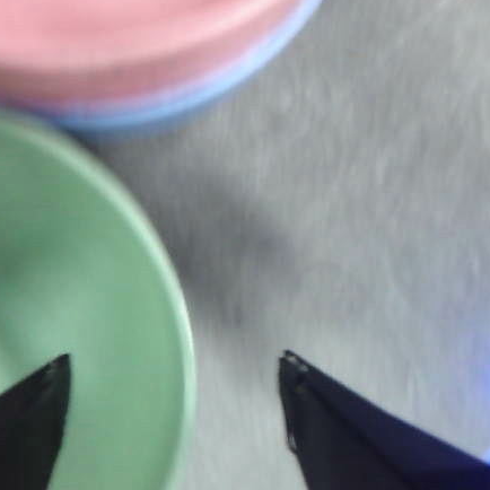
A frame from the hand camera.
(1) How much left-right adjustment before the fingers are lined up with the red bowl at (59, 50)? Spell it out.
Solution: left by one inch
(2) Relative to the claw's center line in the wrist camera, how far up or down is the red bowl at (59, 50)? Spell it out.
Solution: up by three inches
